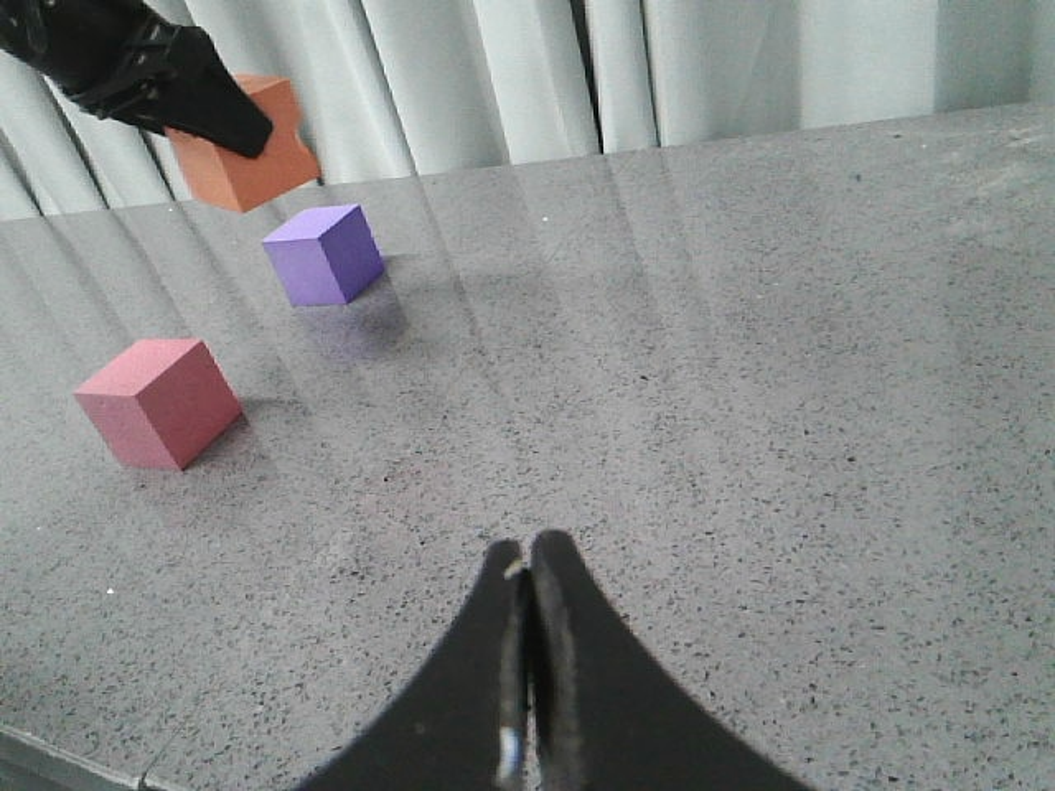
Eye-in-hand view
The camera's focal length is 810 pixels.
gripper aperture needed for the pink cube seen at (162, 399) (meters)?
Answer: 0.080 m.
